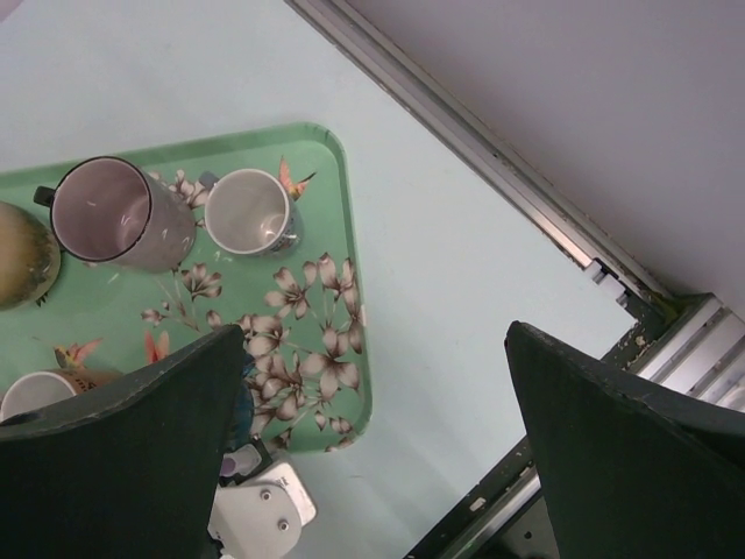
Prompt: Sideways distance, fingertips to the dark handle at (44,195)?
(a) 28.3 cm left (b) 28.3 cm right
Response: (a)

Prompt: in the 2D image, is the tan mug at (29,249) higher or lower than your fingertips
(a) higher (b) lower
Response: (a)

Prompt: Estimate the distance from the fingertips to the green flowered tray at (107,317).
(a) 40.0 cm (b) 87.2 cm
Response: (a)

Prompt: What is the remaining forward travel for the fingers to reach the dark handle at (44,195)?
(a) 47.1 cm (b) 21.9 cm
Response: (b)

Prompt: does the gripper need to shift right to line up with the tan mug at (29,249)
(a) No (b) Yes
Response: (a)

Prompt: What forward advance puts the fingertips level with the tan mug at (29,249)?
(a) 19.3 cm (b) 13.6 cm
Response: (a)

